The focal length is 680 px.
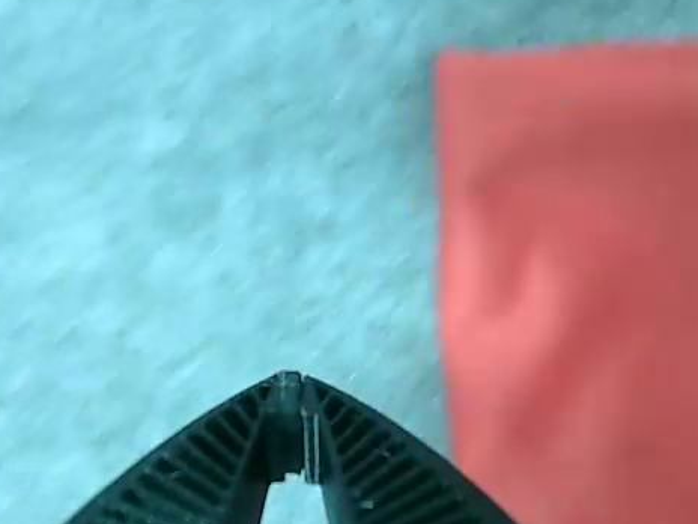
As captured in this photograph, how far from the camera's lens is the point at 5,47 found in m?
0.15

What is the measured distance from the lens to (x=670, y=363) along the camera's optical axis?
0.19 m

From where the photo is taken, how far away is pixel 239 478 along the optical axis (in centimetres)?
9.9

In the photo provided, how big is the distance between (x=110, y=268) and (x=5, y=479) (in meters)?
0.08

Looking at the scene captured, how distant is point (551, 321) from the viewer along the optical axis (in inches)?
7.23

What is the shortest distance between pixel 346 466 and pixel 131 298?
0.10m

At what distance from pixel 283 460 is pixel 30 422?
116mm

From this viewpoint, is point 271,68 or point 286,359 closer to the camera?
point 271,68

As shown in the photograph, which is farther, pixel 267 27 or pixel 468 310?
pixel 468 310

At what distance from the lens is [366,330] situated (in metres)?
0.19

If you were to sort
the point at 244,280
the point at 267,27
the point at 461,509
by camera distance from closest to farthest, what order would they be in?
the point at 461,509 < the point at 267,27 < the point at 244,280

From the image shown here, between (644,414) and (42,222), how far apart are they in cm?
17.1

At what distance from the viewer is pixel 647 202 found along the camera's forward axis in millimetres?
172

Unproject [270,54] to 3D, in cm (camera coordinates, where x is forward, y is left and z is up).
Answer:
(15.5, 1.8, 4.7)

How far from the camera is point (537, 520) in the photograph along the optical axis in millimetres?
208

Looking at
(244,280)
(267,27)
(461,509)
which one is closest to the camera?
(461,509)

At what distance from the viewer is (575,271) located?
0.18m

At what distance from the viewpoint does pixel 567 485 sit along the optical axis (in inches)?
8.08

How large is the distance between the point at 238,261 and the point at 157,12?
0.06 m

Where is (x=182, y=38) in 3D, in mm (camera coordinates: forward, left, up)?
(153, 37, 50)

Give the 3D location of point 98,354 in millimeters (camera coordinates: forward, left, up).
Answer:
(189, 70, -26)

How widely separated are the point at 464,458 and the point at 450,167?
0.286ft
